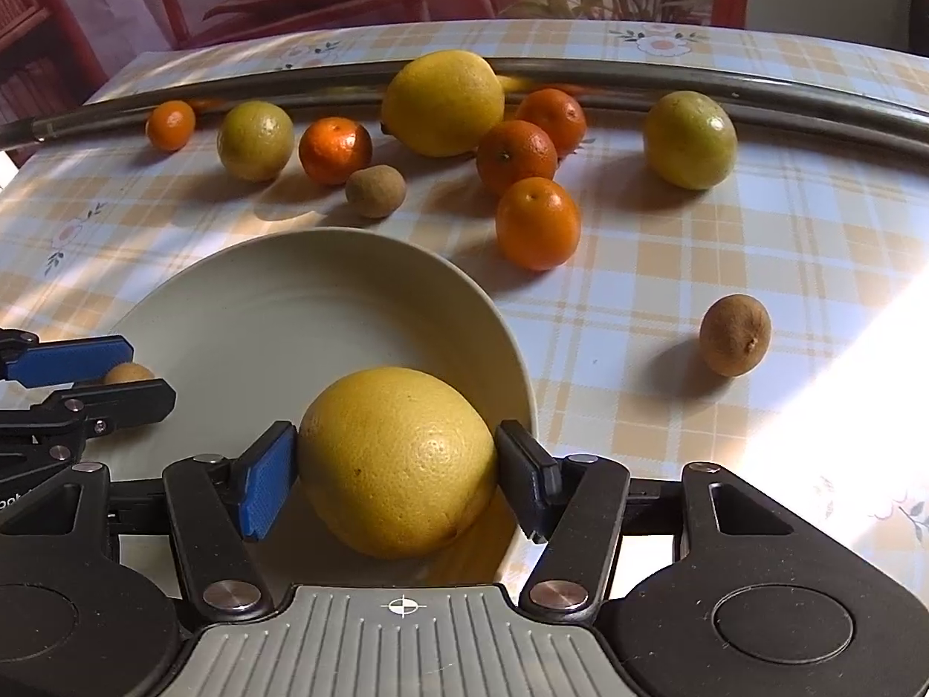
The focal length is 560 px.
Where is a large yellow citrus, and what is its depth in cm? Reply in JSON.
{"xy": [395, 460], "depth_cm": 11.8}
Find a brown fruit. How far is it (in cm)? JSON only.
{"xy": [124, 374], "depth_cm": 20.8}
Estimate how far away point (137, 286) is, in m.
0.30
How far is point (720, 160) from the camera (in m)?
0.22
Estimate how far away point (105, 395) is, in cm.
18.5
